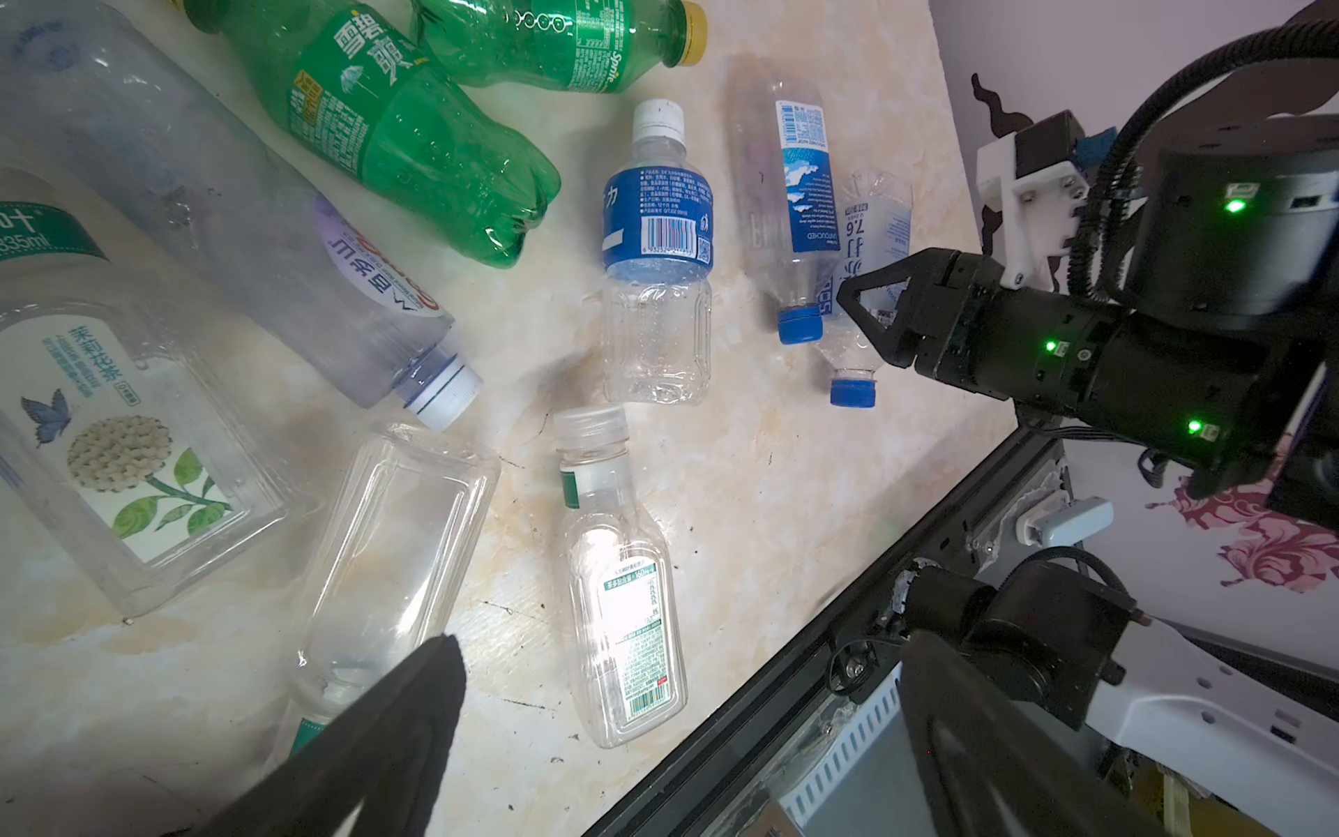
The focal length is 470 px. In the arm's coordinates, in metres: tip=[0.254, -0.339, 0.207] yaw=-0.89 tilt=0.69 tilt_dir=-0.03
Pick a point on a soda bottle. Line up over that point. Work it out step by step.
Soda bottle: pixel (356, 91)
Spot straight below the gripper: (508, 506)
Error right in the image ≈ -0.069 m
Error up in the image ≈ 0.165 m
Image right, in the arm's axes = (cos(yaw), sin(yaw)) = (cos(-0.89), sin(-0.89)) = (0.629, -0.777)
Image up, in the arm's axes = (-sin(yaw), cos(yaw)) = (0.777, 0.629)
Move = error right × image right + error up × image up = -0.069 × (0.629, -0.777) + 0.165 × (0.777, 0.629) = (0.085, 0.157) m
New position = tip + move = (0.254, -0.339) + (0.085, 0.157) = (0.339, -0.182) m
Distance to move = √(0.085² + 0.157²) = 0.179 m
Lined up already (within 0.02 m)? 0.179 ≥ 0.02, so no
